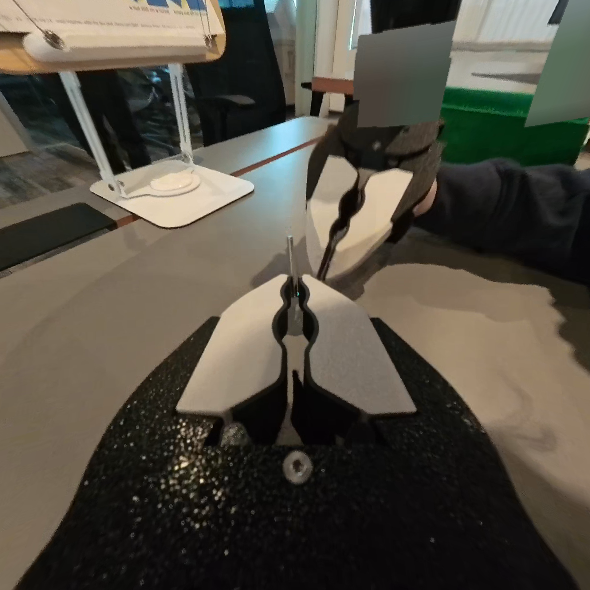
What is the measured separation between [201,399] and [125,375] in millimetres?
150

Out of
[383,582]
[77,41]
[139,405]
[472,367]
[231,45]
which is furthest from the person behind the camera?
[231,45]

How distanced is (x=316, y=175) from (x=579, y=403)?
0.786 ft

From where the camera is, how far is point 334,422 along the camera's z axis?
0.071 meters

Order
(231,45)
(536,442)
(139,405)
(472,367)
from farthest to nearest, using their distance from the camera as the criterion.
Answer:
(231,45)
(472,367)
(536,442)
(139,405)

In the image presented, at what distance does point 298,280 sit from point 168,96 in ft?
12.639

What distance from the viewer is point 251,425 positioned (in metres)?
0.072

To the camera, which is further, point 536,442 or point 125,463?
point 536,442

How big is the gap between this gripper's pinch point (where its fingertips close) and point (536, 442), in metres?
0.176

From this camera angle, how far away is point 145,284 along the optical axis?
24.4 cm

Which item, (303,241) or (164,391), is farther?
(303,241)

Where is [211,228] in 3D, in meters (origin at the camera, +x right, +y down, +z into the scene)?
(-0.106, -0.086, 0.317)

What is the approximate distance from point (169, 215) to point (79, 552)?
0.352 metres

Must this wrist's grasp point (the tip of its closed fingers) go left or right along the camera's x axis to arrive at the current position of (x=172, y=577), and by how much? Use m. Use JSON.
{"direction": "left", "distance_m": 0.019}

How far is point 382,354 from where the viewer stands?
0.264 ft

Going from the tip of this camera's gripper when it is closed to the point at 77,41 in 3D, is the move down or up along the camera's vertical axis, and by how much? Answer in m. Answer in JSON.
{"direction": "up", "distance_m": 0.218}

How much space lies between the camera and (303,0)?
300.2 cm

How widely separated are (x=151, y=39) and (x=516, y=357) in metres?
0.473

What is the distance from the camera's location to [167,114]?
9.672 ft

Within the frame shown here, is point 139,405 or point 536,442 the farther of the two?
point 536,442

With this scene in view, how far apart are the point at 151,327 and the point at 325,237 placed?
16.1 cm

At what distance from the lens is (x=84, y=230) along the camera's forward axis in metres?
0.310

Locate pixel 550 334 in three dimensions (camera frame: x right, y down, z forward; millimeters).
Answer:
(212, 32, 205)

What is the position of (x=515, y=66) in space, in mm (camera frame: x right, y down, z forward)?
(2300, -2380, 2582)

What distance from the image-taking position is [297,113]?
385.1 centimetres

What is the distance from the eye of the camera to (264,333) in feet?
0.289

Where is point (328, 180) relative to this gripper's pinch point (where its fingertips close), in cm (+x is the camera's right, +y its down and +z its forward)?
(2.4, -7.6, 3.9)
